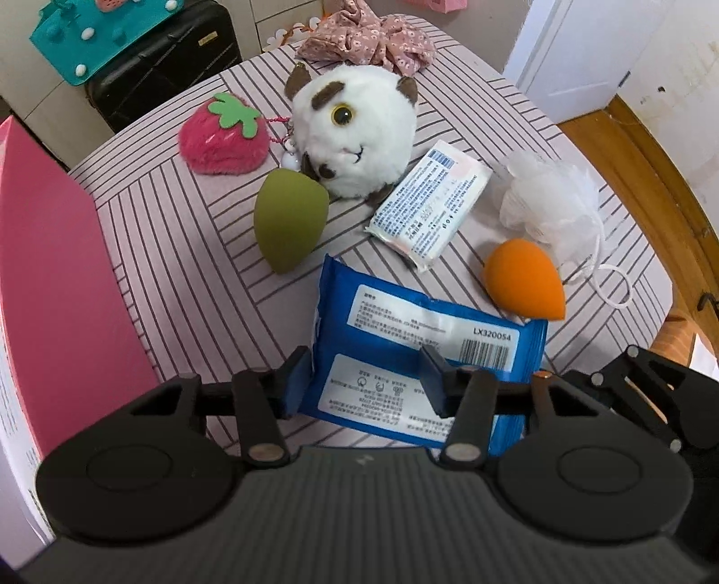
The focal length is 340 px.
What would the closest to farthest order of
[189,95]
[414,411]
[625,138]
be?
[414,411] → [189,95] → [625,138]

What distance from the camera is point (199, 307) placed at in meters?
0.180

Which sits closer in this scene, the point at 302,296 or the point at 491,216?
the point at 302,296

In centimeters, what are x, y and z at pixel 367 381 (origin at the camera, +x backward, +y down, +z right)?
(-15.9, 5.0, 0.3)

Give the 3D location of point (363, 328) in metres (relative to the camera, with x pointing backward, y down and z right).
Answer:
(-0.167, 0.025, 0.000)

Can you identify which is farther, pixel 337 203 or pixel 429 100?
pixel 429 100

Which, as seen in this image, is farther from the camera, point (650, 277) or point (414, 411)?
point (650, 277)

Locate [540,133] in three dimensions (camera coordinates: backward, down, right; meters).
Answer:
(-0.236, -0.122, 0.151)

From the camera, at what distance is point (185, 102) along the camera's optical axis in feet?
0.750

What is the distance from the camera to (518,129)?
235mm

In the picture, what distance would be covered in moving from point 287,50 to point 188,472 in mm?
319

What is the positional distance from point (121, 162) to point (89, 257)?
10.3 centimetres

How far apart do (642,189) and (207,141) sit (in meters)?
1.583

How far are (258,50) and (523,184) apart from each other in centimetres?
107.3

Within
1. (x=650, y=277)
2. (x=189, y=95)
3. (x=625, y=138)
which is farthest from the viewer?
(x=625, y=138)

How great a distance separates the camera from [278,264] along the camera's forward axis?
0.576ft

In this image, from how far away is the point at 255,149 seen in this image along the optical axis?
0.612 feet

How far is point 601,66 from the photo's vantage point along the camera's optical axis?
77.4 centimetres

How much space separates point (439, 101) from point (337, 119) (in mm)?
137

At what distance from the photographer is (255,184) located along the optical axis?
8.11 inches

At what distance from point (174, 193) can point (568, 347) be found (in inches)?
11.07

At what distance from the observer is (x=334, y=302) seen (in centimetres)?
17.0

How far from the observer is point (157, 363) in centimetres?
16.7
